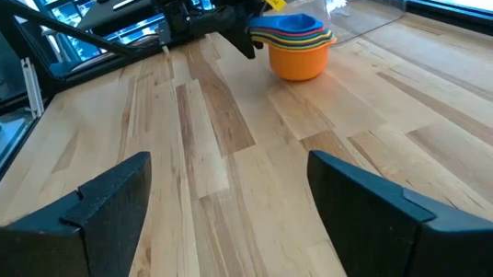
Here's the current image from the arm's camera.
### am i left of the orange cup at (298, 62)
yes

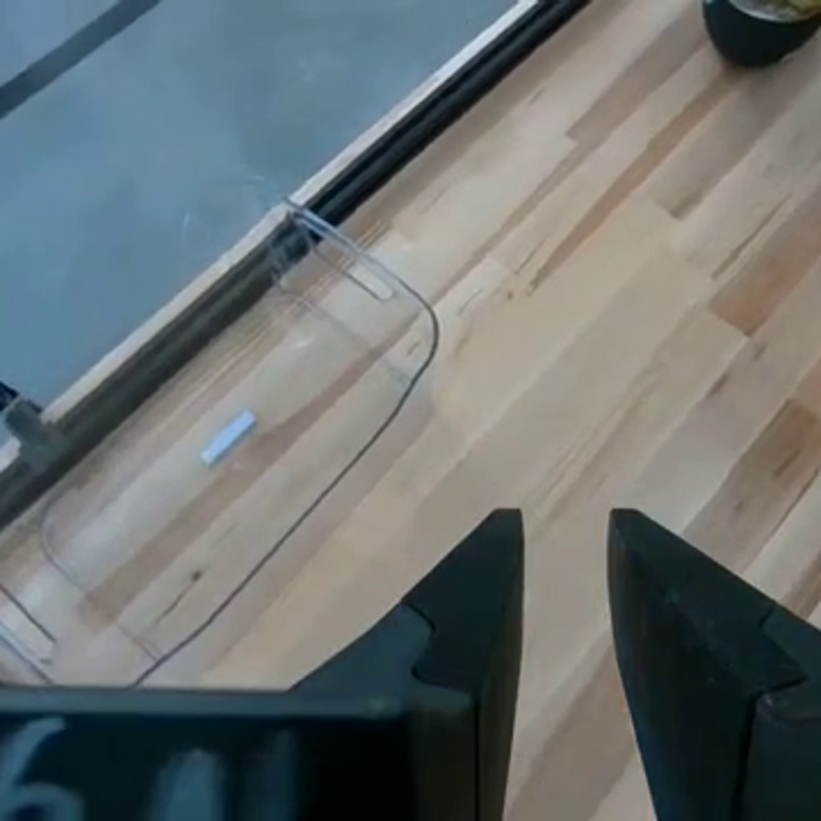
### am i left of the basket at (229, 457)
no

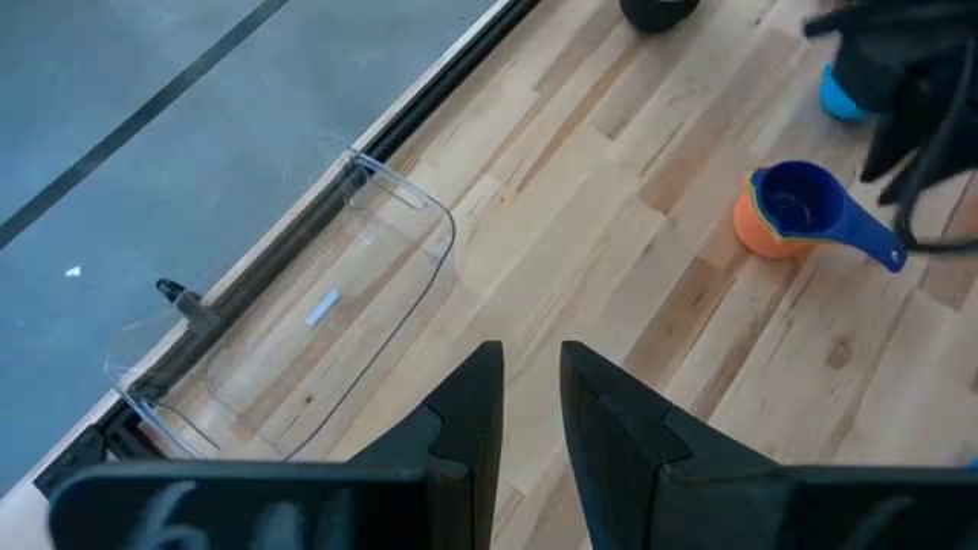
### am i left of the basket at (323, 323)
no

